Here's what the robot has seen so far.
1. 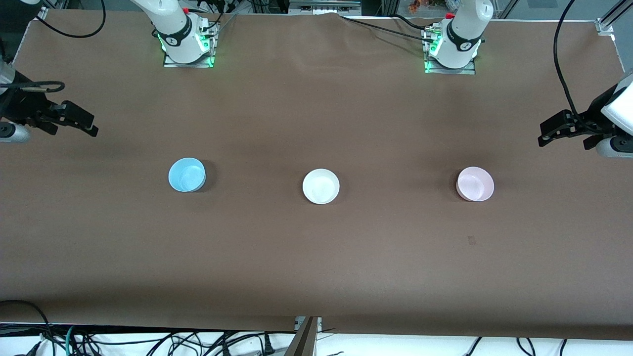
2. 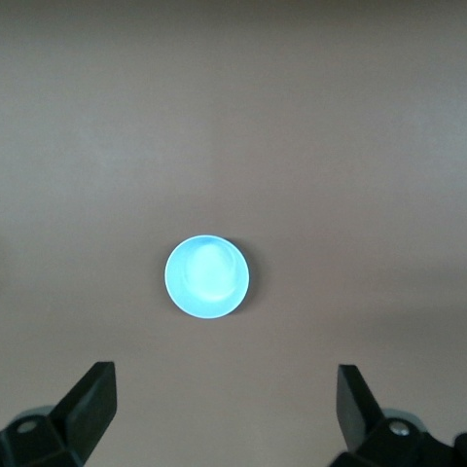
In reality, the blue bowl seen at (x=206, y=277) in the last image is 12.3 centimeters wide.
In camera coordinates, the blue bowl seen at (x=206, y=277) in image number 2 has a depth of 57.6 centimeters.
